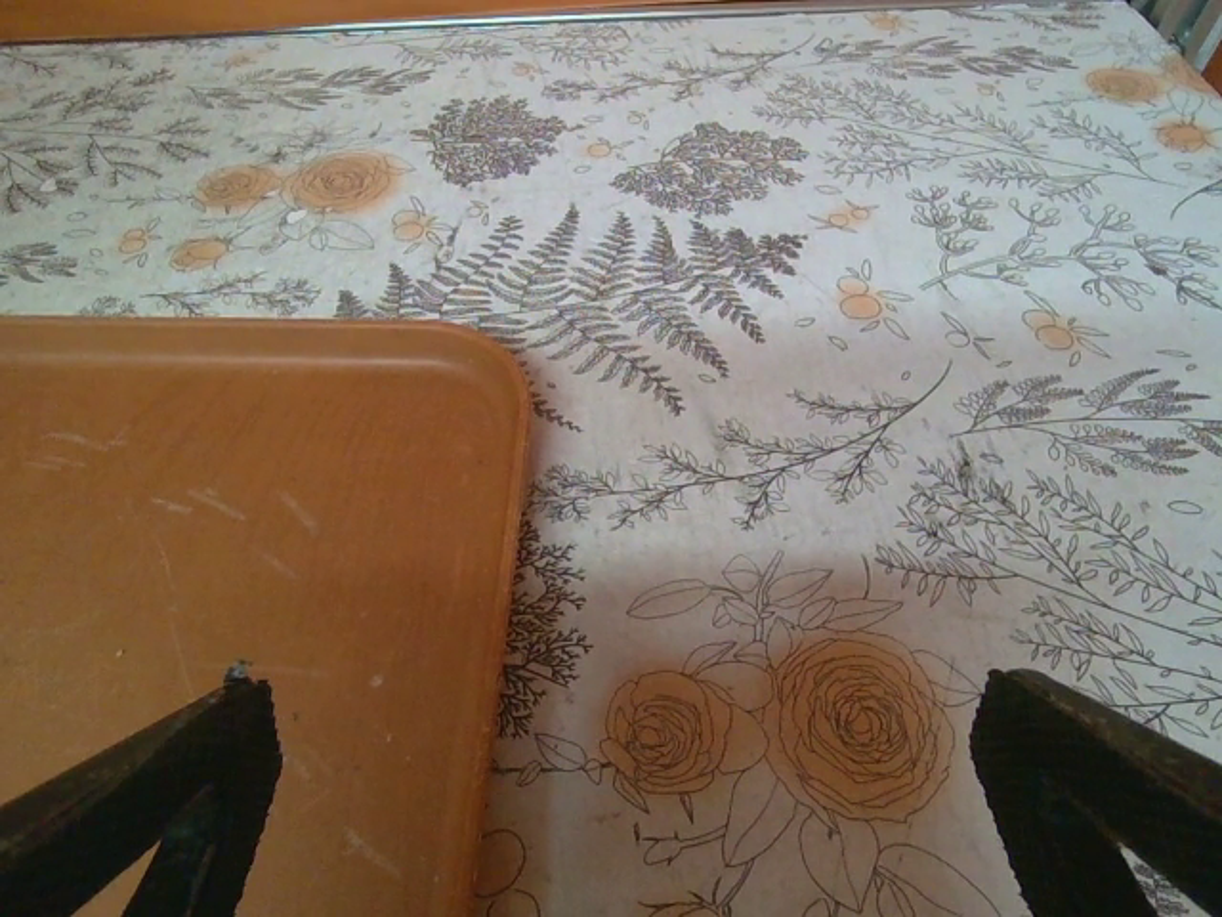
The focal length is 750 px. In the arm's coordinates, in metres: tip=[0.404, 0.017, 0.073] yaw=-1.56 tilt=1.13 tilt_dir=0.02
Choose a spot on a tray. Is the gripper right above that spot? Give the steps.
Tray: at (277, 495)
Spot straight below the gripper: (631, 827)
Gap right in the picture ~ -0.089 m
Gap up in the picture ~ 0.076 m
Picture right, in the arm's axes = (cos(yaw), sin(yaw)) = (cos(-1.56), sin(-1.56)) = (0.011, -1.000)
Picture up, in the arm's axes = (-sin(yaw), cos(yaw)) = (1.000, 0.011)
Move = gap right * picture right + gap up * picture up = -0.089 * (0.011, -1.000) + 0.076 * (1.000, 0.011) = (0.075, 0.090) m
New position = tip + move = (0.404, 0.017) + (0.075, 0.090) = (0.479, 0.107) m
Length of the move = sqrt(0.075**2 + 0.090**2) = 0.117 m
Lined up (within 0.02 m)? 0.117 >= 0.02, so no
